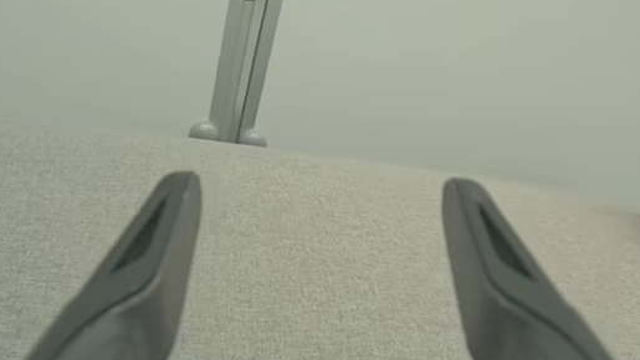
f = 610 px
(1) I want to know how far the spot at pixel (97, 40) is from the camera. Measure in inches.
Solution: The camera is 28.0 in from the spot at pixel (97, 40).
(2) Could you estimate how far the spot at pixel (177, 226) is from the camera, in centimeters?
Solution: Estimated at 9.0 cm.
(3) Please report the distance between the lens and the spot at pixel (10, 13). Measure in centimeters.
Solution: Around 67.4 cm.
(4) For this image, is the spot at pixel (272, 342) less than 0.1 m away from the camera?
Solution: no
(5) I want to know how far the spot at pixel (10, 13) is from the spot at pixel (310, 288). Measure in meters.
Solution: It comes to 0.544 m.
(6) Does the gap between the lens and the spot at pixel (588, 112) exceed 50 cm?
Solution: yes
